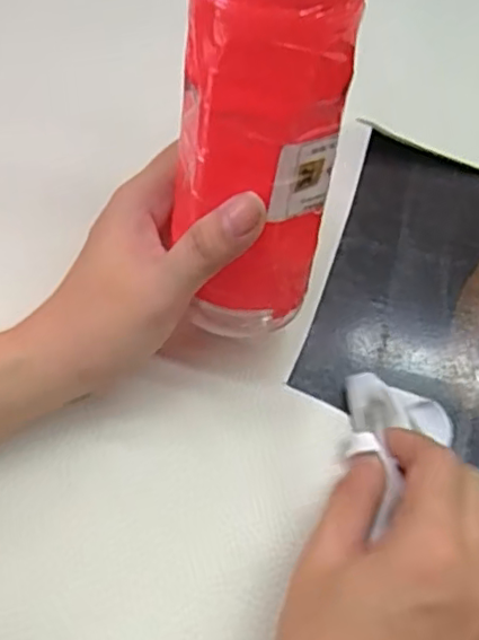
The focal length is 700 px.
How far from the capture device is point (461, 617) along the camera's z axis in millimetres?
248

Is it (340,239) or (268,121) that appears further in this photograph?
(340,239)

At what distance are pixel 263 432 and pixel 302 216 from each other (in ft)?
0.362

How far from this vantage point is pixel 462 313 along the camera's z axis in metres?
0.359

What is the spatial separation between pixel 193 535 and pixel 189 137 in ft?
0.574

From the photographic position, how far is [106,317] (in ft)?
0.923

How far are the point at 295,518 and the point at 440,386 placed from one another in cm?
9.4

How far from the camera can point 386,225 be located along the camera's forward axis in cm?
37.9

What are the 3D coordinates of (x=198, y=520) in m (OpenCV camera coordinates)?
(-0.019, 0.090, 0.320)

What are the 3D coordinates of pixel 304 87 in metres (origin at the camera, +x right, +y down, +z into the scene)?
(0.022, -0.078, 0.231)

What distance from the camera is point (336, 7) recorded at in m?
0.221

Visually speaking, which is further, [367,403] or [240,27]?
[367,403]

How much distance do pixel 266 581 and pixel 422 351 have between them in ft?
0.431

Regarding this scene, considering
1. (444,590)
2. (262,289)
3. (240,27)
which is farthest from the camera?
(262,289)

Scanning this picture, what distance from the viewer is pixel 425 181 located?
38.8 centimetres

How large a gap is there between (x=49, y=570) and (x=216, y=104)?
211 millimetres

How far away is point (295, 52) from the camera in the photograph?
0.728ft

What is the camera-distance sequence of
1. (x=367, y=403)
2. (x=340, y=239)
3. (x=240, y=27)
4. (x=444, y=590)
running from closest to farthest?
(x=240, y=27), (x=444, y=590), (x=367, y=403), (x=340, y=239)

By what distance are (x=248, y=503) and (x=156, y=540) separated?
4.4cm

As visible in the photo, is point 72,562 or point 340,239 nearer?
point 72,562

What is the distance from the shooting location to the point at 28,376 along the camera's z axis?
29.1 cm

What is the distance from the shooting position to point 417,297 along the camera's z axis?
361mm

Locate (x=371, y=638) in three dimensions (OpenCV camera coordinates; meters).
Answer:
(0.045, 0.109, 0.249)
